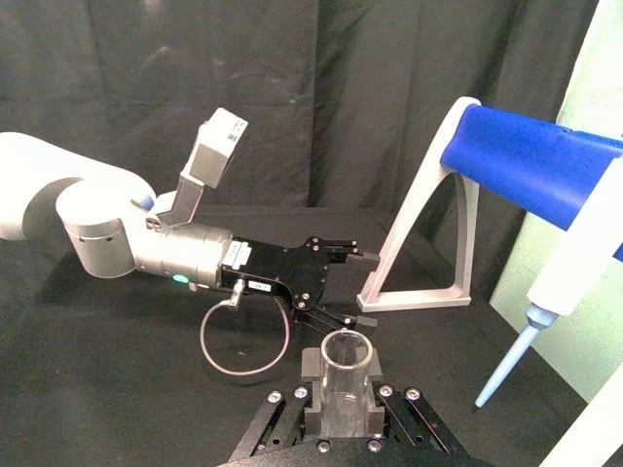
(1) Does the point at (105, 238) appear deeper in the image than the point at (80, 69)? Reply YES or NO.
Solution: NO
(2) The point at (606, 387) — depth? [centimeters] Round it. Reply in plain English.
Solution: From the viewpoint of this photo, the point at (606, 387) is 23 cm away.
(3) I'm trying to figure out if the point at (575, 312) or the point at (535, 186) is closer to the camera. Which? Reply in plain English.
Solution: Weighing the point at (575, 312) against the point at (535, 186) for camera distance, the nearer is the point at (535, 186).
